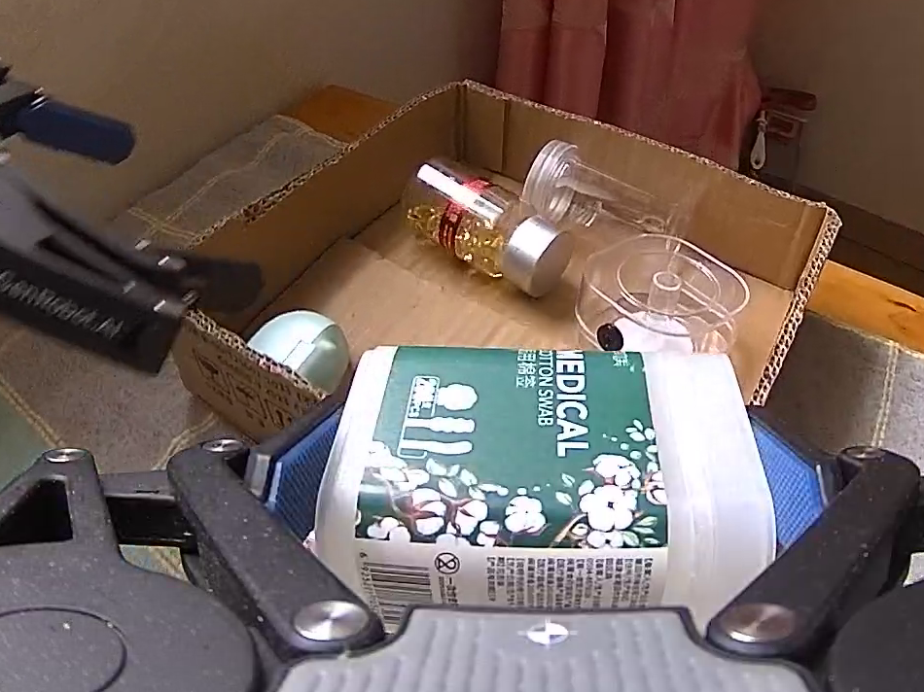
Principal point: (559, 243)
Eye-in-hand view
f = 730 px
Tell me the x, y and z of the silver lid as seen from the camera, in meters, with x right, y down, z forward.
(-0.005, 0.005, 0.367)

